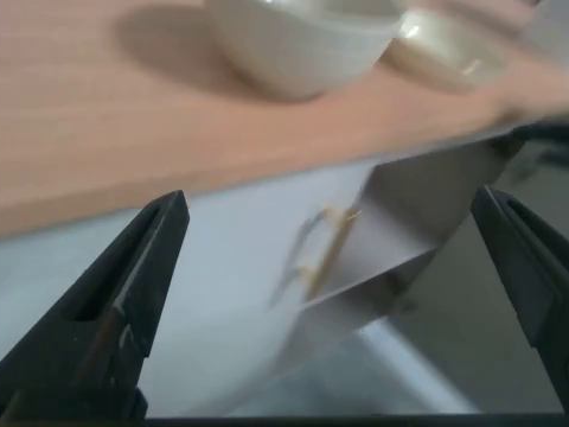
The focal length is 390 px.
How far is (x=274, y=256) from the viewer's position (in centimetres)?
38.0

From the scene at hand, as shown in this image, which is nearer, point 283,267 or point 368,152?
point 368,152

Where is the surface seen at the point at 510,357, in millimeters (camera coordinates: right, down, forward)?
(448, 286, 733)

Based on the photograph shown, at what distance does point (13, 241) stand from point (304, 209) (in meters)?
0.211

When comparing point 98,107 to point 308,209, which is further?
point 308,209

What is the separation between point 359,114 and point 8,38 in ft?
0.798

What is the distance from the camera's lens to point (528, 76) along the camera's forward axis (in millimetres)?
499

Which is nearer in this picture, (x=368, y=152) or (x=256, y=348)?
(x=368, y=152)

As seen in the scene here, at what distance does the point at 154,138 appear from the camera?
226 mm

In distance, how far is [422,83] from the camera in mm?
385

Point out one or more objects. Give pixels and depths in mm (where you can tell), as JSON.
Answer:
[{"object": "shallow cream dish", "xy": [440, 48]}, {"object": "brass handle", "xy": [333, 249]}, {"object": "deep ribbed white bowl", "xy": [299, 43], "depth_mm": 238}]

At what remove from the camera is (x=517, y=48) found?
23.34 inches

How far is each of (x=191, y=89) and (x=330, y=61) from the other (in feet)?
0.310

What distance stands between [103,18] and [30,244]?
170 millimetres

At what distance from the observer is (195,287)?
34.1 centimetres

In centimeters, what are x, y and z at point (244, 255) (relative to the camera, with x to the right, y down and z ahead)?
(-3.5, 3.7, 34.4)

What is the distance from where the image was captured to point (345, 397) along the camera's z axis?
36.90 inches

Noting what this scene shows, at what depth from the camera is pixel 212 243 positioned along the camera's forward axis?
30.2cm
